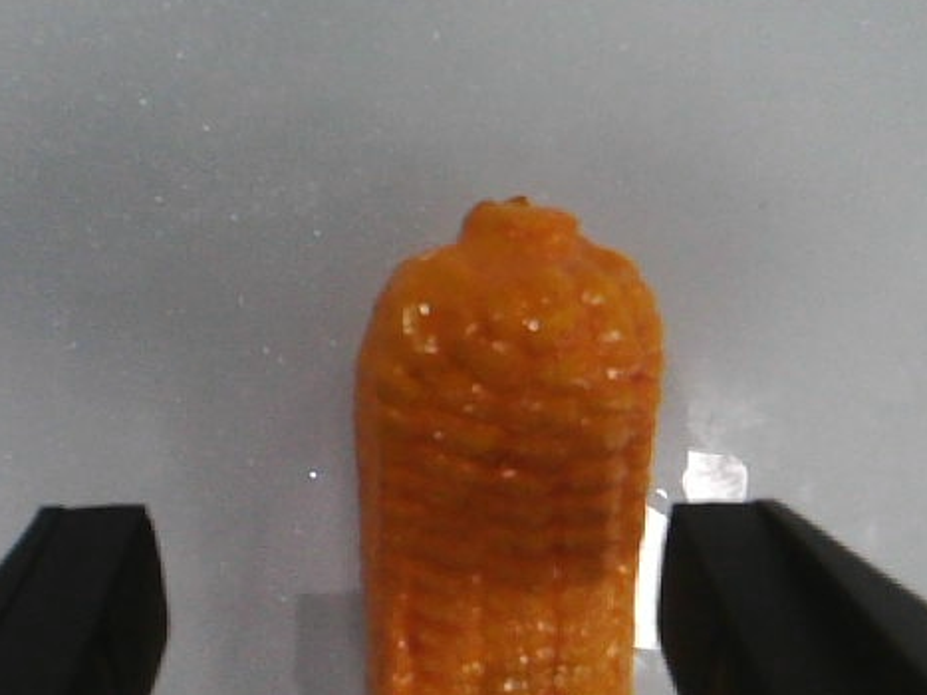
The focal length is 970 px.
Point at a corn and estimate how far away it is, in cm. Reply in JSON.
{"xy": [509, 364], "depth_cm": 13.0}
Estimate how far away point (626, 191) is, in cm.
16.8
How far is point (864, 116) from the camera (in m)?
0.164
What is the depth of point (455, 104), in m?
0.167
